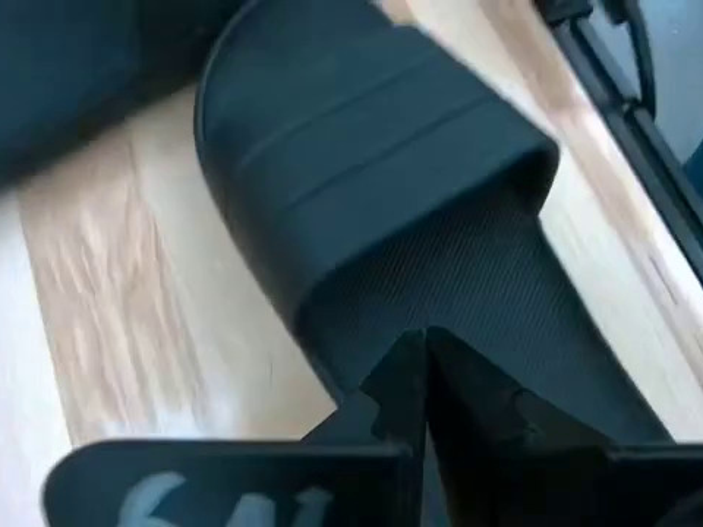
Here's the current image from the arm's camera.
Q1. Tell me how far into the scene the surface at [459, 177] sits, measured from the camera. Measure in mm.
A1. ~136 mm

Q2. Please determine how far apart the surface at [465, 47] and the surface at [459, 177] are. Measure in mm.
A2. ~94 mm

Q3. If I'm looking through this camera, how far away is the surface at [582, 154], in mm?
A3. ~183 mm

